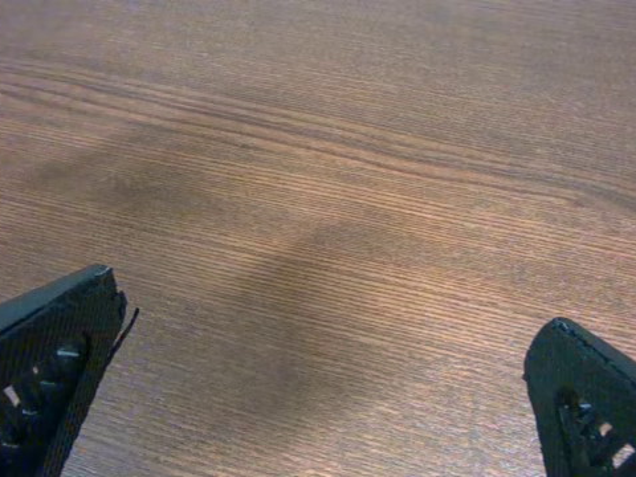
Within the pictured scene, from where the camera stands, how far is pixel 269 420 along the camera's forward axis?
193mm

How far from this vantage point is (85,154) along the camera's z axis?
0.958ft

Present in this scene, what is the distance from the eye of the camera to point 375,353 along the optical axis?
20.0 centimetres

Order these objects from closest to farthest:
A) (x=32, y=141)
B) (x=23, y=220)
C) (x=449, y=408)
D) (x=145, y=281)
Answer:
1. (x=449, y=408)
2. (x=145, y=281)
3. (x=23, y=220)
4. (x=32, y=141)

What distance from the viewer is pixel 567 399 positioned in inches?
3.39

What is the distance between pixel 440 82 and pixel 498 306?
0.156m

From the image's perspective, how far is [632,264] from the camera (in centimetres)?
20.2

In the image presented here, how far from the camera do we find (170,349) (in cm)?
21.6

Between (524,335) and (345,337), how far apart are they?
0.271 ft

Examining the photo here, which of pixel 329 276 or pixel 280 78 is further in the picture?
pixel 280 78

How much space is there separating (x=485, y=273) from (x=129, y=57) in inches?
12.10

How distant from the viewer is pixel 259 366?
0.674 feet

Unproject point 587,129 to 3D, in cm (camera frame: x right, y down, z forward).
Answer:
(15.9, -6.4, 24.4)

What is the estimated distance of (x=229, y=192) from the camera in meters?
0.258

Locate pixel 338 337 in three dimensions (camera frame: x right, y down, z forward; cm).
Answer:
(1.0, 4.7, 20.6)

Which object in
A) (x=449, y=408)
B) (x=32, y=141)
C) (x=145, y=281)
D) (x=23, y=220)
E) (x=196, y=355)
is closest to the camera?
(x=449, y=408)

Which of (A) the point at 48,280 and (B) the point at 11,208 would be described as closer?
(A) the point at 48,280

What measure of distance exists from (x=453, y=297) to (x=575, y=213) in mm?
82

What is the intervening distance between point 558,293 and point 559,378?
0.434 ft

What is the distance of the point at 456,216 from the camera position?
0.749ft

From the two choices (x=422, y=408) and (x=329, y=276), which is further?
(x=329, y=276)

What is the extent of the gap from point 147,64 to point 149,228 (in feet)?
0.499

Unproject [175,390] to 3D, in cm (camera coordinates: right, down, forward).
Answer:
(-6.7, 7.2, 20.6)
